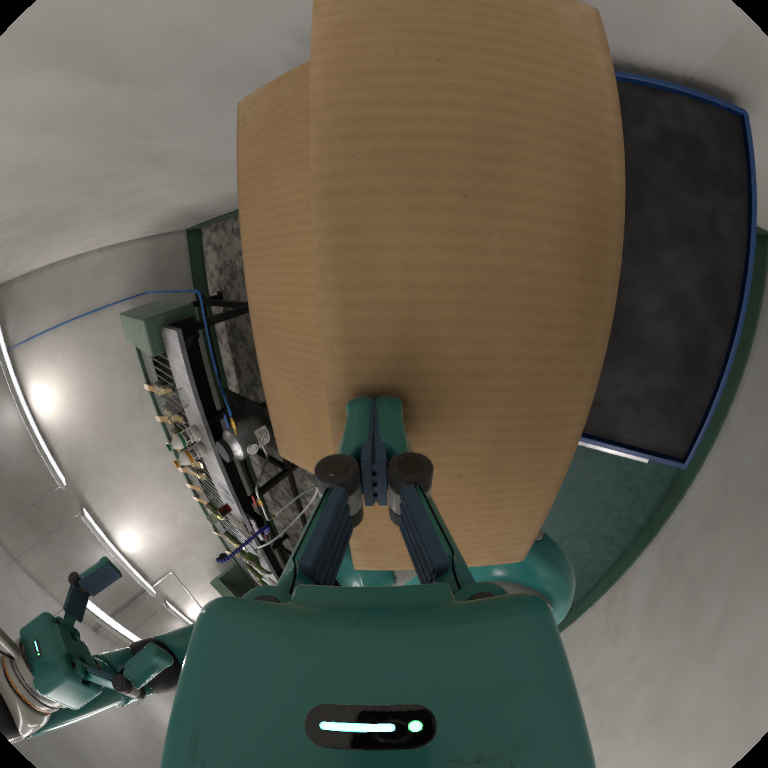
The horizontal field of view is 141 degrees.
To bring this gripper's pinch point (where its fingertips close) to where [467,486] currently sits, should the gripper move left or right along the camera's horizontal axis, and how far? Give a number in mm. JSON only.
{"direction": "right", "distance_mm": 51}

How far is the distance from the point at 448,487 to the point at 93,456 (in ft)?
9.043

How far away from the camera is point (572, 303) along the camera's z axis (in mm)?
117

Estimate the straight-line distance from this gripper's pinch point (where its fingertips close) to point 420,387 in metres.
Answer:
0.029

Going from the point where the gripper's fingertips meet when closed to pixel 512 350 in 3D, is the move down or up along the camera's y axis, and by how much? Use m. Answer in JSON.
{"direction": "up", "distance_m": 0.037}

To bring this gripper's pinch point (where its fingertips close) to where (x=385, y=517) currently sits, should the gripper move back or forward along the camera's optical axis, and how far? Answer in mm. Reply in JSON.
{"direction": "forward", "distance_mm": 47}

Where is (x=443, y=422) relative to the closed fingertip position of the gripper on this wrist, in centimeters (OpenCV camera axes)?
(3.2, -0.4, 1.2)

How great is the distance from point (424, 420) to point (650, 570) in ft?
5.237

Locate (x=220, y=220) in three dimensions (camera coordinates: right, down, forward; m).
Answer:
(-1.188, -1.188, 1.838)

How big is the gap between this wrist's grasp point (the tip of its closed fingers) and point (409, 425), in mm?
21

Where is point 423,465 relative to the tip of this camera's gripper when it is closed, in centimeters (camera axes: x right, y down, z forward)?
(1.7, 0.4, -3.7)

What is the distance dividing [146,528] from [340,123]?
3282mm

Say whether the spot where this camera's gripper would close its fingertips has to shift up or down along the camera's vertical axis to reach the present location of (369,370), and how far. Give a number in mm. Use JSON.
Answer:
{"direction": "up", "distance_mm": 28}

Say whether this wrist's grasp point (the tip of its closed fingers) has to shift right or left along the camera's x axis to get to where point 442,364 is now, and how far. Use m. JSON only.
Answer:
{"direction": "right", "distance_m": 0.029}

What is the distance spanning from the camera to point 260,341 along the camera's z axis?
0.271 m

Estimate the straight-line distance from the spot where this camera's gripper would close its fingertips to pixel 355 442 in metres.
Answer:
0.025

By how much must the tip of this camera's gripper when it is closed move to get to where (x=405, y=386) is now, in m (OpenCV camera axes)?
(0.013, -0.021, 0.004)

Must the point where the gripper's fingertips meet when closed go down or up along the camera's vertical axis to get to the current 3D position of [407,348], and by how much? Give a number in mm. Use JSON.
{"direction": "up", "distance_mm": 37}

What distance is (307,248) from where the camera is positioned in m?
0.199

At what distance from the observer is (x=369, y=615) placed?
0.147ft
